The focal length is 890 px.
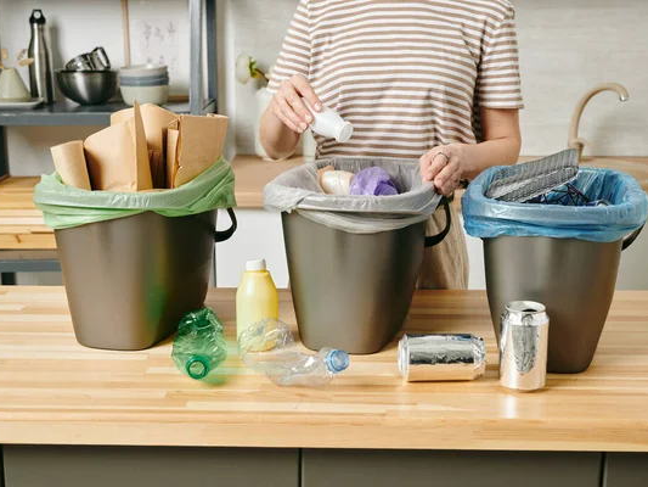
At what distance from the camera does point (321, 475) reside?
110cm

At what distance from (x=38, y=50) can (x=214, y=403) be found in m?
1.97

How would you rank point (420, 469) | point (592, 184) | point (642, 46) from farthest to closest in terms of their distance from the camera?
point (642, 46)
point (592, 184)
point (420, 469)

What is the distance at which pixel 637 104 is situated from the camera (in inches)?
115

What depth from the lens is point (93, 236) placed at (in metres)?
1.22

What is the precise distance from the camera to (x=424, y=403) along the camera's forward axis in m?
1.11

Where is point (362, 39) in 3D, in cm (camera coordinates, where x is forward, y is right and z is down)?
(162, 7, -37)

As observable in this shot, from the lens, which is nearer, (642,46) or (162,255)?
(162,255)

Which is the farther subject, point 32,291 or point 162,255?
point 32,291

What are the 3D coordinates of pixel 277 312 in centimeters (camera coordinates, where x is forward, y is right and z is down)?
(131, -7, 10)

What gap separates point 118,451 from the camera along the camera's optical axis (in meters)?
1.10

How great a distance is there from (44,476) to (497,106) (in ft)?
3.24

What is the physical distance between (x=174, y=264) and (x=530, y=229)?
50cm

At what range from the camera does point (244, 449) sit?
1.09m

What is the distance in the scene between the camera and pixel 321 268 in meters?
1.21

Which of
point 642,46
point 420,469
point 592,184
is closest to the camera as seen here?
point 420,469

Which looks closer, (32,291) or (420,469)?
(420,469)

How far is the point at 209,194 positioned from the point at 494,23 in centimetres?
64

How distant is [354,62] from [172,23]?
140 cm

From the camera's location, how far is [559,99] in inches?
114

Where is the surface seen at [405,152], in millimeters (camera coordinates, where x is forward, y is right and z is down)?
(1623, 149, -166)

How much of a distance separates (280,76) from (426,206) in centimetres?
57

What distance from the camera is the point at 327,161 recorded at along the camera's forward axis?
4.67 feet
